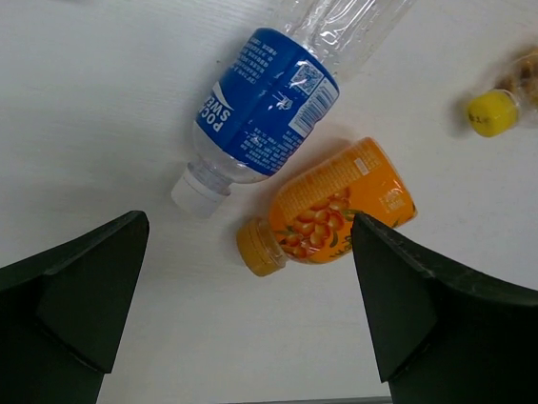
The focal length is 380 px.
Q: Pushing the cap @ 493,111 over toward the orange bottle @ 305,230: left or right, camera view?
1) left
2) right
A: 1) left
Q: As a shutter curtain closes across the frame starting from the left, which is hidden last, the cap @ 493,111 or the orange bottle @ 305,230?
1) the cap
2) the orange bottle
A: 1) the cap
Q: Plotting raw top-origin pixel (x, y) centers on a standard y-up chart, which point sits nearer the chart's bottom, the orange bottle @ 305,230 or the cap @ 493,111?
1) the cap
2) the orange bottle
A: 1) the cap
